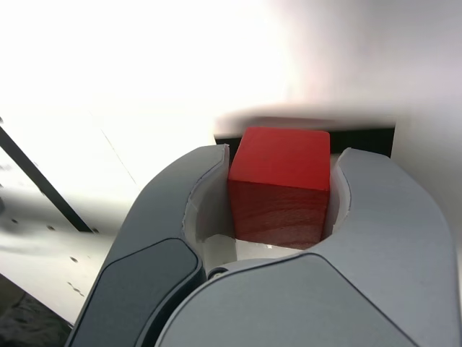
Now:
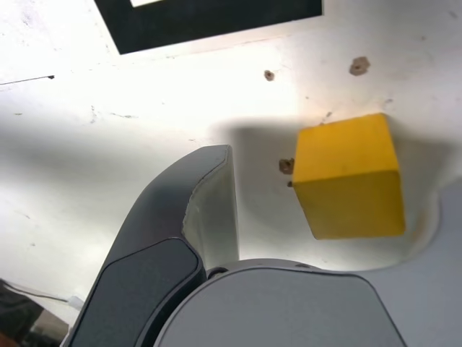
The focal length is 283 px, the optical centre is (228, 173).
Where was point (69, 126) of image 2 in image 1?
hidden
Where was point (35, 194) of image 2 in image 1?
hidden
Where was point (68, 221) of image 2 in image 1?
hidden
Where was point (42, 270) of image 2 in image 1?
hidden
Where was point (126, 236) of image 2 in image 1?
on the gripper
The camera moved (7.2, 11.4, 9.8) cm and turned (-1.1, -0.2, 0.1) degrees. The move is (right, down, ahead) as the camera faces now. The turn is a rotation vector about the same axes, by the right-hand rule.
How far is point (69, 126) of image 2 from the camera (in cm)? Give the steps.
Same point in image 1: hidden, so can't triangulate
Depth by eye ≈ 18.8 cm
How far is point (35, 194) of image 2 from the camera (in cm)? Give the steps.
Same point in image 1: hidden, so can't triangulate
Depth by eye ≈ 26.4 cm
